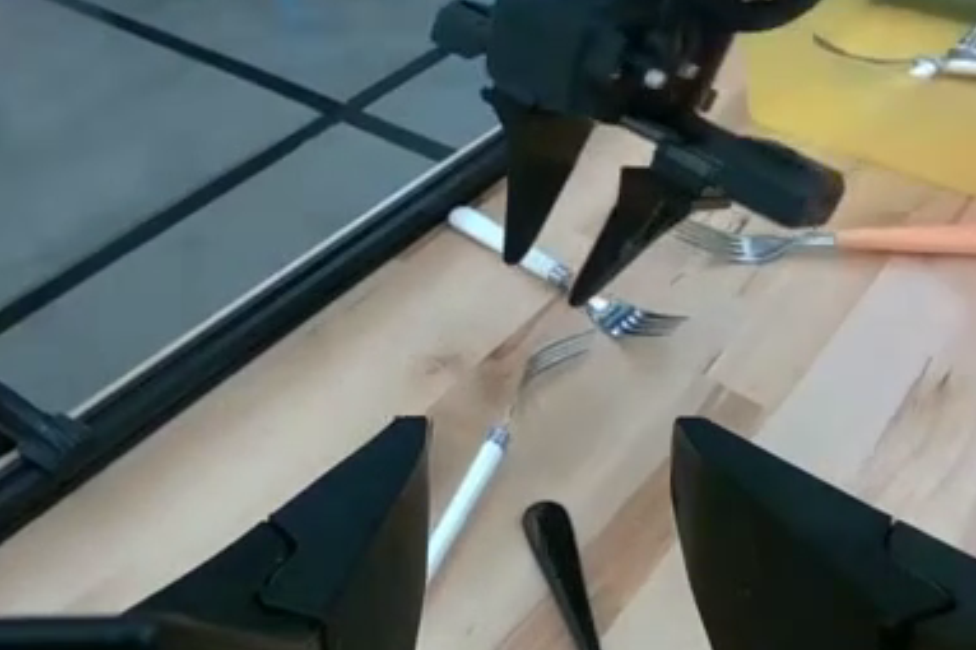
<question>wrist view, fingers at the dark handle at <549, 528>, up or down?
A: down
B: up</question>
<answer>A</answer>
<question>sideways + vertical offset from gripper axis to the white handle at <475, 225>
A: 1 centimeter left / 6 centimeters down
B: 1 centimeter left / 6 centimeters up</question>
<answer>A</answer>
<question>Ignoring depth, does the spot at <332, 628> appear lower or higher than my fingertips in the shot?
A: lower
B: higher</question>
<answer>A</answer>
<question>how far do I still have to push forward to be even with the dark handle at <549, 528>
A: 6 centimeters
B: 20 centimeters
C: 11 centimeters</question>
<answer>B</answer>
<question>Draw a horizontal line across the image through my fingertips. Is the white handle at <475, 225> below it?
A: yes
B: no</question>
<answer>B</answer>
